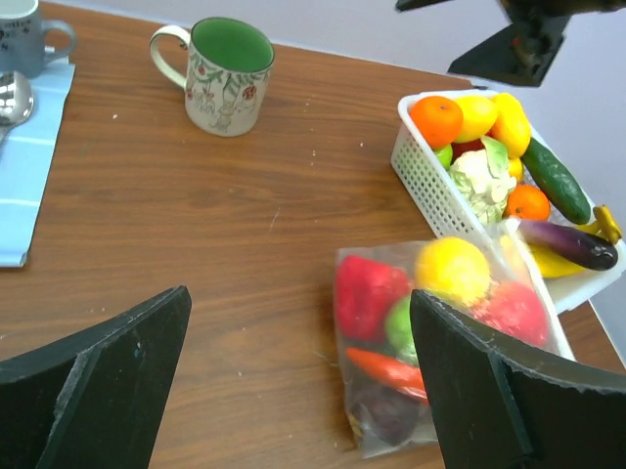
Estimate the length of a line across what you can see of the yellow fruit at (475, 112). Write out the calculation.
Real size ≈ 6.3 cm
Edge pixels: (475, 95), (475, 139)
Size in the image = 139 − 95 = 44 px
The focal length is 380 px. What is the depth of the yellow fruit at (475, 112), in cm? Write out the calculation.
Distance from the camera = focal length × real size ÷ size in the image = 380 × 6.3 ÷ 44 = 54.4 cm
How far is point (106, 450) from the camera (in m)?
0.088
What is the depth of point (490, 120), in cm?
55.2
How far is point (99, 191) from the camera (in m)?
0.426
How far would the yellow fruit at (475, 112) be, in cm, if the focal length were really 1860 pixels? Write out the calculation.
Distance from the camera = focal length × real size ÷ size in the image = 1860 × 6.3 ÷ 44 = 266.3 cm
